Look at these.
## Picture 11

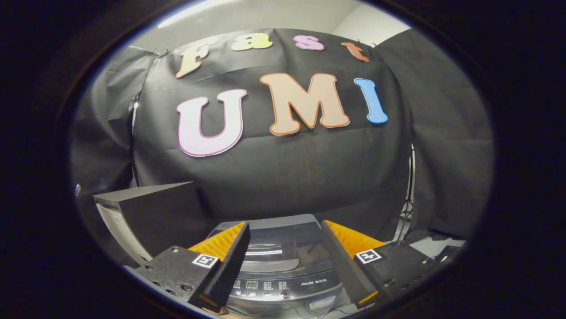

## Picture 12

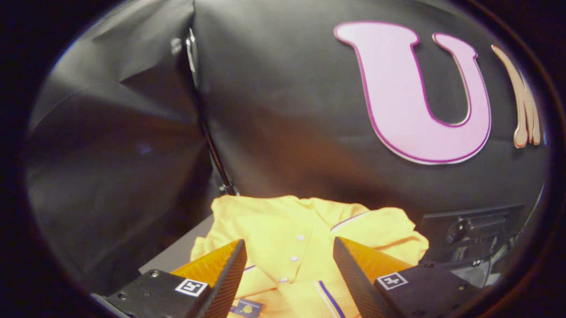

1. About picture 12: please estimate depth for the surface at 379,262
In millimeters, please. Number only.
83
